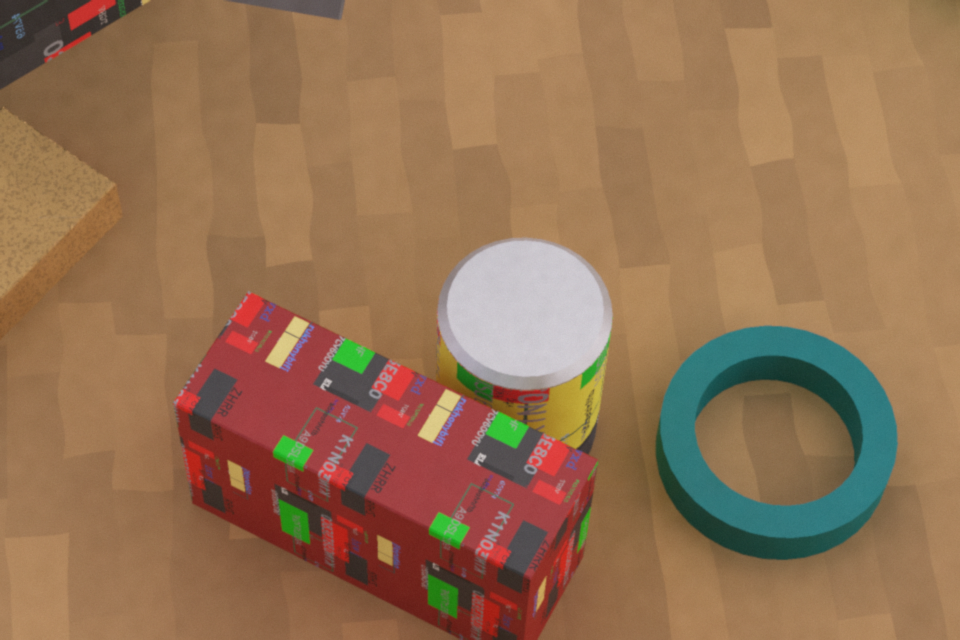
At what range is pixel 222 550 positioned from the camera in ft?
3.47

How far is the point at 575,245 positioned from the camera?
3.744 ft

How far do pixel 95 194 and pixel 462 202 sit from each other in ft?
0.58

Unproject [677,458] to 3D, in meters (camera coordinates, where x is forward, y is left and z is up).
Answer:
(1.059, -0.088, -0.062)

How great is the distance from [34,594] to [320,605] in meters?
0.13

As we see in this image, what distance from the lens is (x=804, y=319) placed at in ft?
3.69

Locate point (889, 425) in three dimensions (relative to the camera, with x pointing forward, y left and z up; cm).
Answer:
(107.0, -18.5, -4.8)

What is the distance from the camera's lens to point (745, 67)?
3.923ft

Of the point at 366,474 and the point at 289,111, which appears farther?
the point at 289,111

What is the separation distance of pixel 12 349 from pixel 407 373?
0.22 m

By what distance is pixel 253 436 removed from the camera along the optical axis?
0.97m

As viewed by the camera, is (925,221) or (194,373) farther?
(925,221)

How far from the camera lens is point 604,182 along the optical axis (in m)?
1.16

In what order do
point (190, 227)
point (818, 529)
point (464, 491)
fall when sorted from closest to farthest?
point (464, 491)
point (818, 529)
point (190, 227)

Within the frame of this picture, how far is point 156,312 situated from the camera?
1.12 m

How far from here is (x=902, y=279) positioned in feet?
3.73

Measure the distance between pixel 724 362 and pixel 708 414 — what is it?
0.094ft
